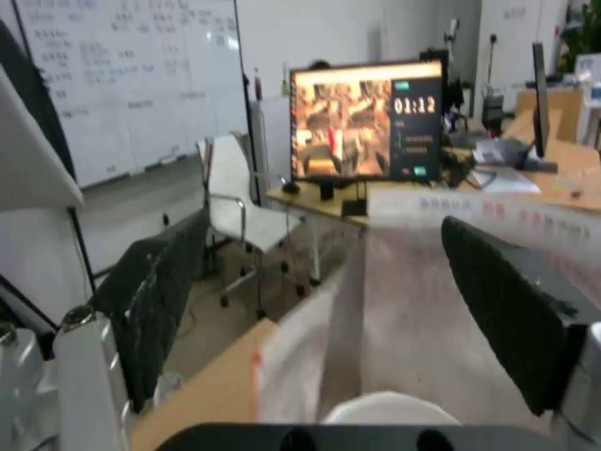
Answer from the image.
Give the depth of the spot at (x=174, y=33) relative to the camera.
(1) 5.47m
(2) 2.59m
2

Please report the distance between the lens and the spot at (x=438, y=114).
(1) 0.60m
(2) 0.30m
(3) 0.15m
(4) 1.20m
4

At what distance from the camera does the lit monitor at (x=364, y=119) appear?
(1) 1.30m
(2) 2.33m
1

I want the depth gap: how far behind the spot at (x=301, y=361) is the spot at (x=141, y=25)?
(1) 1.35m
(2) 2.08m
2

depth of the spot at (x=113, y=229)
(1) 0.88m
(2) 0.51m
(3) 1.50m
(4) 2.57m
4

Give me the depth of the spot at (x=272, y=292).
(1) 1.65m
(2) 2.63m
(3) 0.65m
(4) 1.04m
2

Q: distance between the spot at (x=272, y=292) and the lit monitor at (x=364, y=119)?
(1) 0.77m
(2) 1.62m
2

